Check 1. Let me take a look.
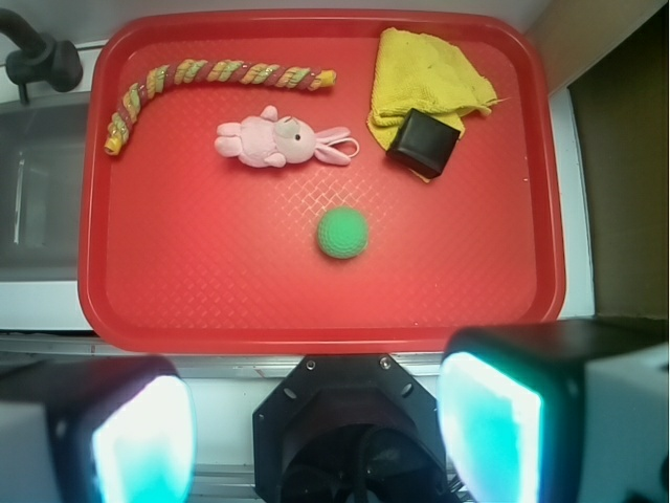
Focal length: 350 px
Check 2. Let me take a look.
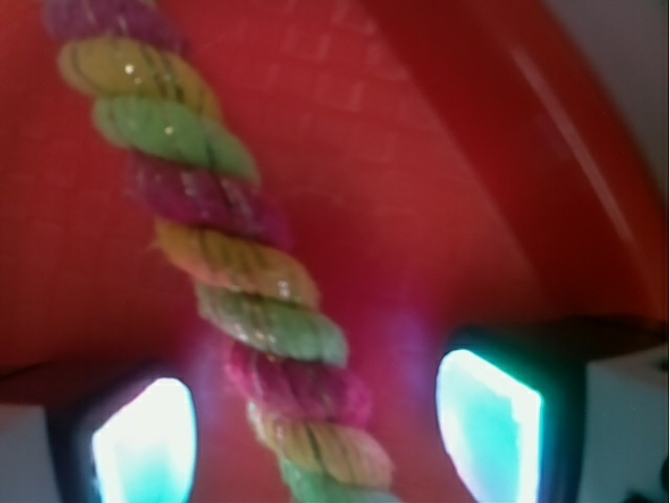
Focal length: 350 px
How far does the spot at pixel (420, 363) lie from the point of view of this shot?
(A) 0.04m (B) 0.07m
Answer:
B
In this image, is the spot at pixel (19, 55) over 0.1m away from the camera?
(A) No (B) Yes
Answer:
A
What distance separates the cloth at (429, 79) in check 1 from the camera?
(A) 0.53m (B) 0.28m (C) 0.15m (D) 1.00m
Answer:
B
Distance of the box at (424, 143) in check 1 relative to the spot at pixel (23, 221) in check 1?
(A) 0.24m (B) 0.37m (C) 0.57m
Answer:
B
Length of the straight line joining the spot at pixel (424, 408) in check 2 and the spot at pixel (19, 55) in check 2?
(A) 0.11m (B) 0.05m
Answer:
A
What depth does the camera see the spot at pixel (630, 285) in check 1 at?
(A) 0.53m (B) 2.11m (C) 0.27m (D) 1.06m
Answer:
C
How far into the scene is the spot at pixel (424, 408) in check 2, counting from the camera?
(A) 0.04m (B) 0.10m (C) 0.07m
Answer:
C
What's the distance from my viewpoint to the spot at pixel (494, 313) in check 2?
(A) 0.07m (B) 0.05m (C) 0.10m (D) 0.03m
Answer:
A
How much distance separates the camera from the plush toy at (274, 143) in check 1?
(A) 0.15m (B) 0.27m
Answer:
B
